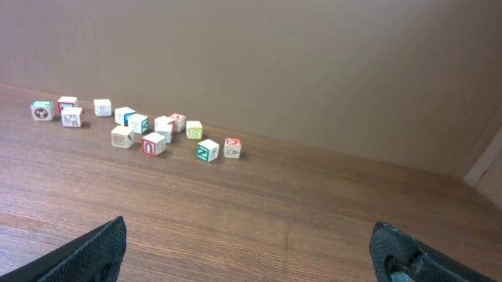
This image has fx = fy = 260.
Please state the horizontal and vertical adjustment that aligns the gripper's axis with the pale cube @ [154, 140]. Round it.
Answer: 17 cm to the left and 12 cm down.
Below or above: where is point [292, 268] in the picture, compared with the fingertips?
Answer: Below.
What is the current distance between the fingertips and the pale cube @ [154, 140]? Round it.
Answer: Approximately 40 cm.
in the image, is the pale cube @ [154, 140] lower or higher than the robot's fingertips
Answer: Higher.
